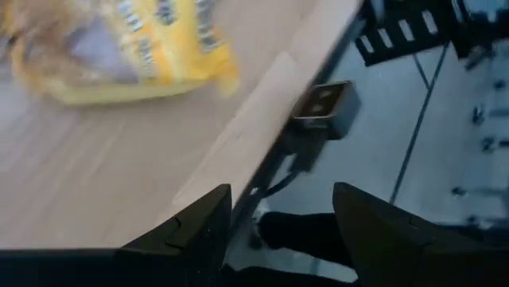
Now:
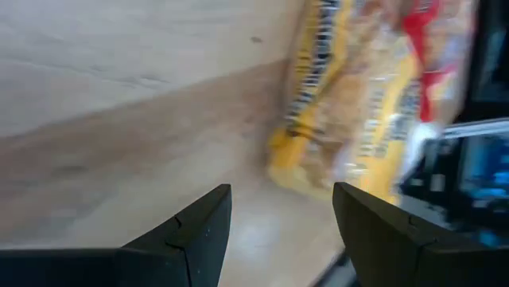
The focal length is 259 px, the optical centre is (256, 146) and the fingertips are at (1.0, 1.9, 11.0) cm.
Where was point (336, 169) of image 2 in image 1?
[104, 59]
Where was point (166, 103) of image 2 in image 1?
out of view
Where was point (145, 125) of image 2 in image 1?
out of view
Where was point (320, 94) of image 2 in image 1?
out of view
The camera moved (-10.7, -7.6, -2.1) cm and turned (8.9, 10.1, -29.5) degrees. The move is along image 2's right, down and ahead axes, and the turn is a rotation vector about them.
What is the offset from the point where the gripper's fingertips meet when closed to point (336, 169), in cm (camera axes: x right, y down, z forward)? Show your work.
Same point in image 1: (104, 59)
Lens distortion: small
With the camera's turn undone = (104, 59) rotated by (-8.9, -10.1, 29.5) degrees = (108, 17)
Shift in x = 108 - 336 = -228 px
Pixels from centre = 108 - 256 = -148 px
Depth = (focal length × move right - pixels from centre × move ahead) / shift = (259 × (-10.7) - (-148) × (-2.1)) / (-228) = (-2771.3 - 310.8) / (-228) = -3082.1 / (-228) = 13.5 cm
Right of the camera = (x - centre x) × depth / focal length = (336 - 256) × 13.5 / 259 = 4.2 cm
Down from the camera = (y - centre y) × depth / focal length = (169 - 146) × 13.5 / 259 = 1.2 cm
From the fingertips = (right, down, depth) - fingertips = (4.2, 1.2, 13.5) - (1.0, 1.9, 11.0) = (3.2, -0.7, 2.5) cm
If I closed now, would that point be between the fingertips? no
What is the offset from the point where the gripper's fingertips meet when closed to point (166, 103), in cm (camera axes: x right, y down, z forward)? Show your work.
Same point in image 1: out of view, so can't triangulate
Depth ≈ 10.4 cm
Right of the camera = (x - centre x) × depth / focal length = (166 - 256) × 10.4 / 259 = -3.6 cm
Down from the camera = (y - centre y) × depth / focal length = (103 - 146) × 10.4 / 259 = -1.7 cm
From the fingertips = (right, down, depth) - fingertips = (-3.6, -1.7, 10.4) - (1.0, 1.9, 11.0) = (-4.6, -3.6, -0.6) cm
If I closed now, would that point be between the fingertips? no
